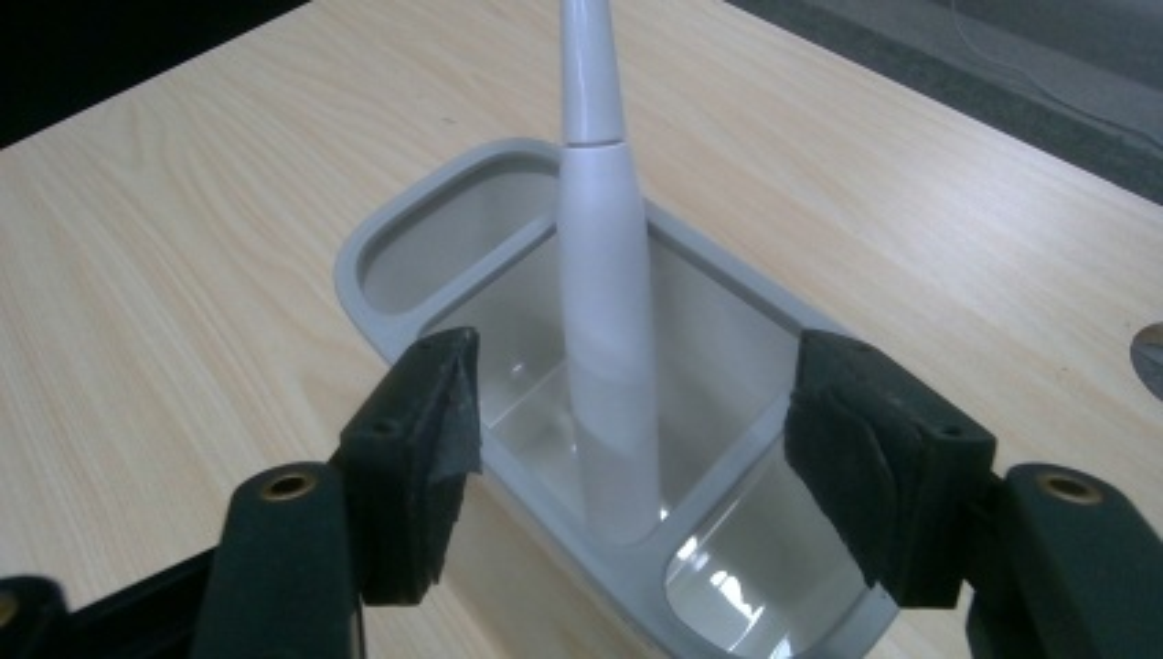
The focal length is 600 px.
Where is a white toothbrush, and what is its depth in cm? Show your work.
Pixel: (607, 317)
Edges: (561, 274), (649, 268)
Apparent size = √((649 - 561)² + (274 - 268)²) = 88 px
Actual size ≈ 2.2 cm
Depth = focal length · actual size / apparent size = 600 · 2.2 / 88 = 15.0 cm
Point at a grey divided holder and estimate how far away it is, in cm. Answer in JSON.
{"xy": [412, 234], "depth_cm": 16.9}
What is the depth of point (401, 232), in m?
0.167
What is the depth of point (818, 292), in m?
0.278
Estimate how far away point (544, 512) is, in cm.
11.7
